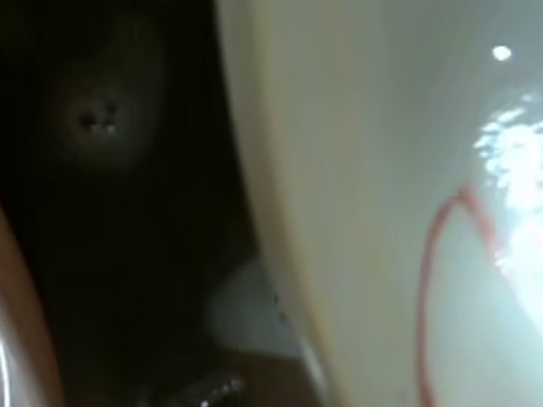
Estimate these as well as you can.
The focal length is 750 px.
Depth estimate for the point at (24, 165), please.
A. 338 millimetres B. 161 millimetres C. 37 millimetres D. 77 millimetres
D.

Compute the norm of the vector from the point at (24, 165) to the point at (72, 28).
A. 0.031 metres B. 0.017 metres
B.

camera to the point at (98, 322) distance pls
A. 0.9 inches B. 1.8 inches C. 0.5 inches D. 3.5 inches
D.

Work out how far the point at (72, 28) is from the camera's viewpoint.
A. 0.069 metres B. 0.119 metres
A.

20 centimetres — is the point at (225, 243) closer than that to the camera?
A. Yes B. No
A.

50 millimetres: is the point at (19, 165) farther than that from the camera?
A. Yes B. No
A.

